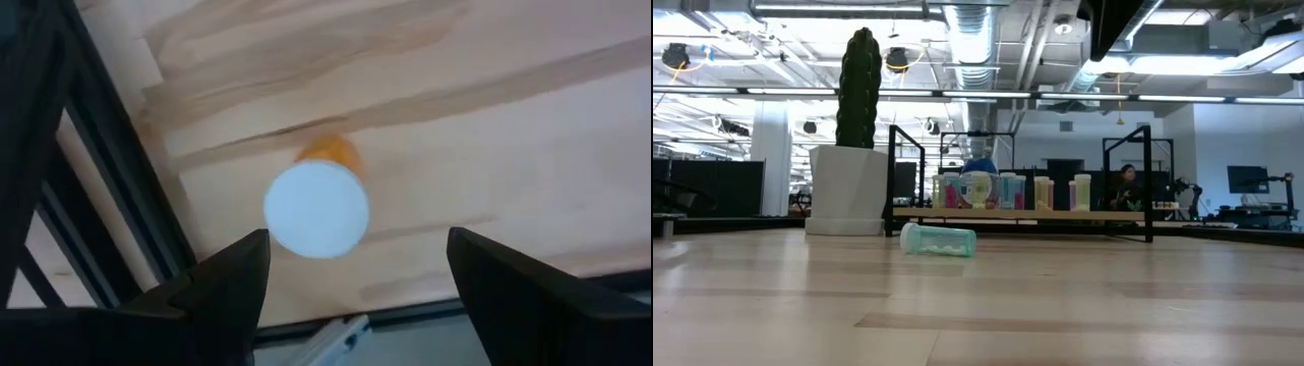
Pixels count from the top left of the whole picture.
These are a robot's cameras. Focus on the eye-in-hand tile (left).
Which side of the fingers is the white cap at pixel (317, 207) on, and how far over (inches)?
0.6 left
